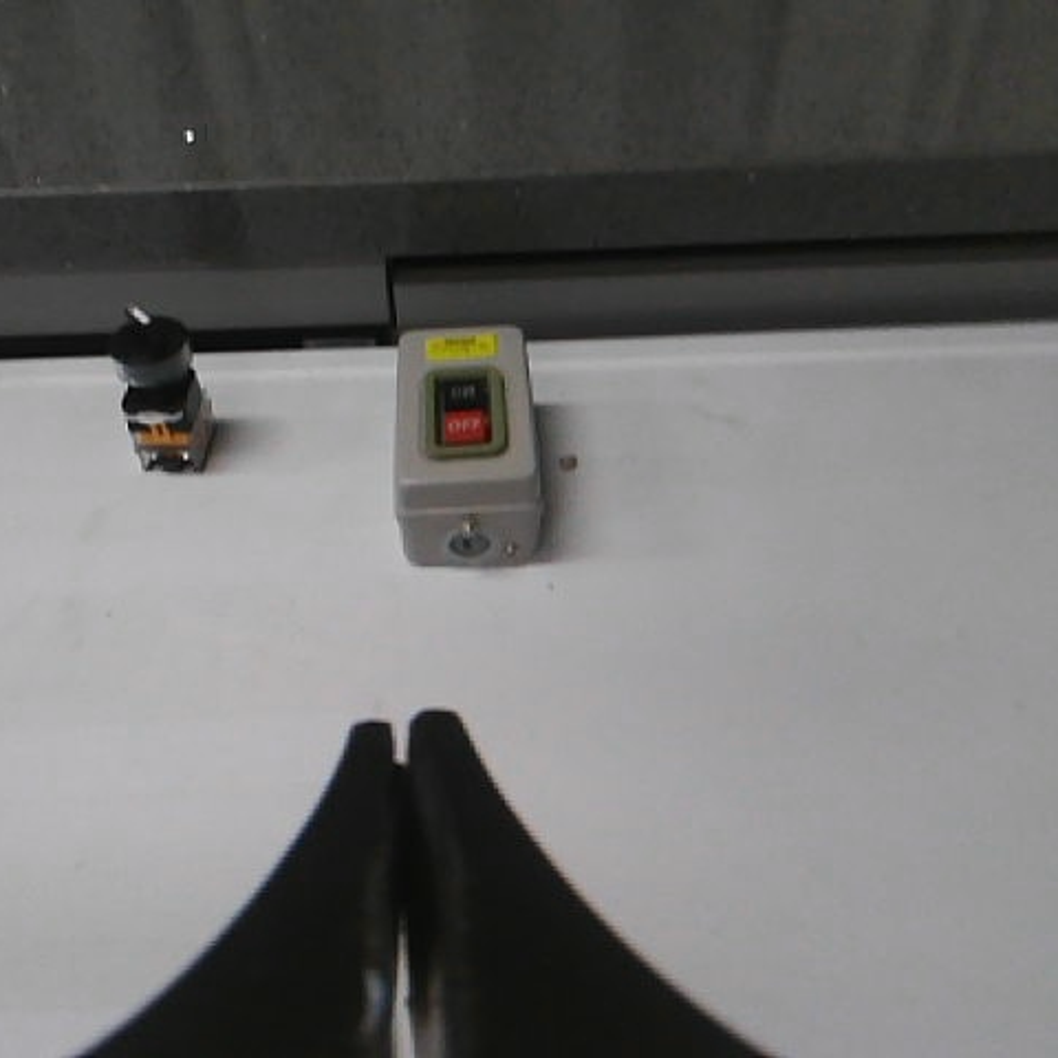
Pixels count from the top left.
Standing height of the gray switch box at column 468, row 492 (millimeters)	52
